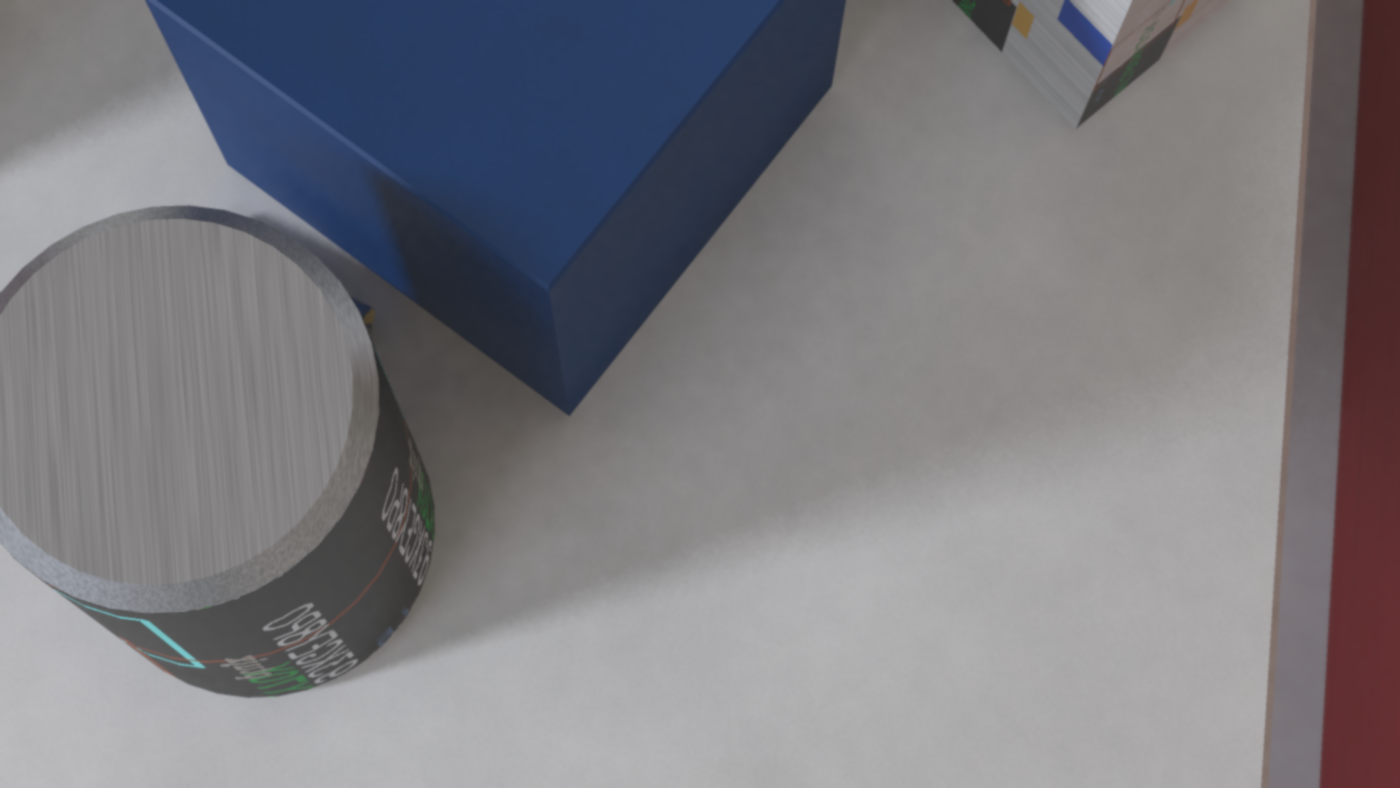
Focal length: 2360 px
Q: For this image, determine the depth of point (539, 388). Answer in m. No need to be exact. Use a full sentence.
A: The z-distance from the camera to point (539, 388) is 0.52 m.
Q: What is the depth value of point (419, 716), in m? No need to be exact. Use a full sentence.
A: From the viewpoint of this photo, point (419, 716) is 0.51 m away.
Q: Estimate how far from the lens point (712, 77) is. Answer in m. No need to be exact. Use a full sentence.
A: Relative to the camera, point (712, 77) sits at a depth of 0.45 m.
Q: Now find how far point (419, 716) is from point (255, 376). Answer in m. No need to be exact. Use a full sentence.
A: In the real scene, point (255, 376) and point (419, 716) are separated by 0.12 m, point to point.
